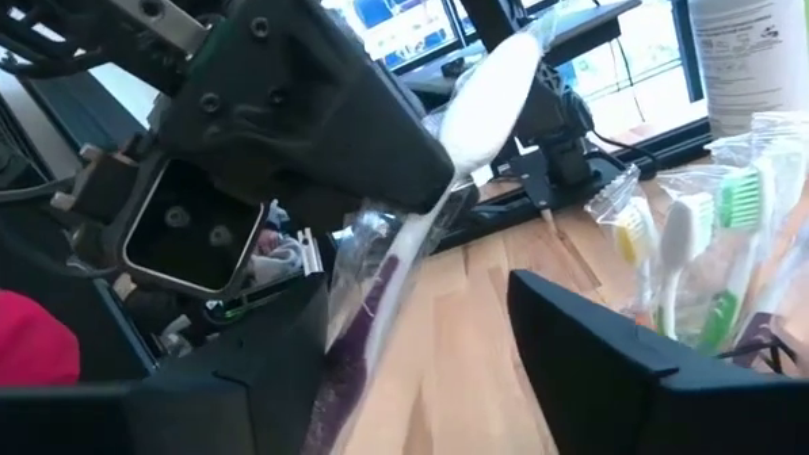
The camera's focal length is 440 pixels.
Input: How far should the hand move laterally to line up with the toothbrush at <687, 233>? Measure in inches. A rough figure will do. Format: JSON Count left as positive.
Output: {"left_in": -4}
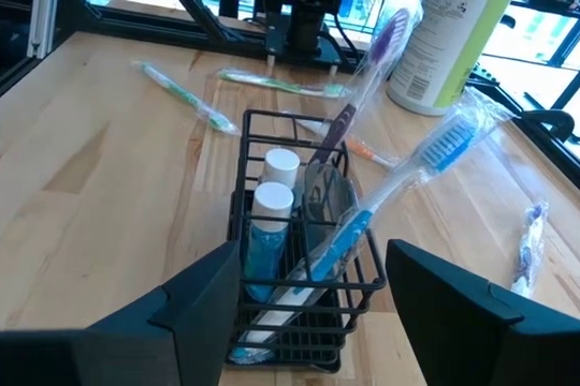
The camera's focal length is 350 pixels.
Input: How far should the hand move laterally to line up with the toothbrush at <435, 154>? Measure in inches. A rough figure will do. Format: JSON Use signs: + is left.
Output: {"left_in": -2}
